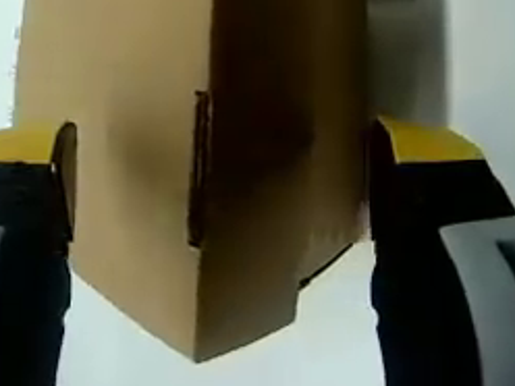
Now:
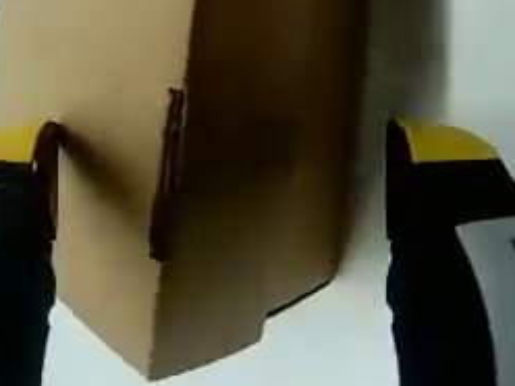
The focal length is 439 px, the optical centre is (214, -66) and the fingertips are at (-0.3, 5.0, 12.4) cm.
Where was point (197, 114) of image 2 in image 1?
[221, 113]
